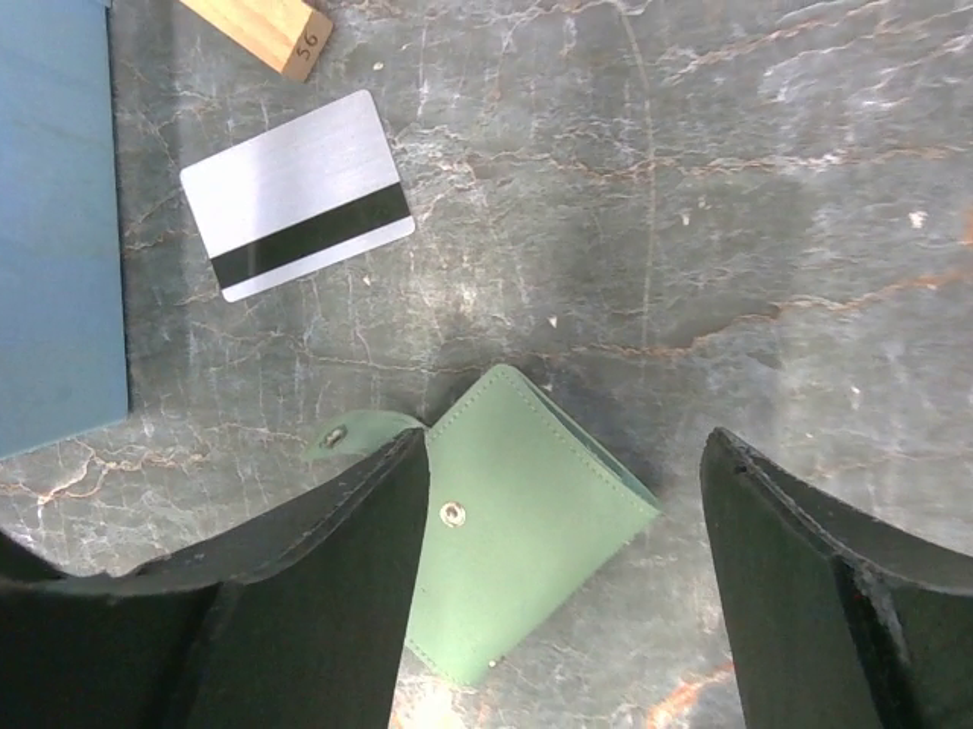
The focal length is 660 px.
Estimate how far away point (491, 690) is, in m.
0.262
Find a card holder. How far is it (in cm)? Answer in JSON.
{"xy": [540, 504], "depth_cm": 22.7}
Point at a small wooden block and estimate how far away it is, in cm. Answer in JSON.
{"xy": [282, 29], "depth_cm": 22.1}
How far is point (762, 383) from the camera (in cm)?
22.4
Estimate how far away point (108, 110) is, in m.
0.250
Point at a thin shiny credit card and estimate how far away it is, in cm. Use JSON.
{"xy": [294, 196], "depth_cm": 24.4}
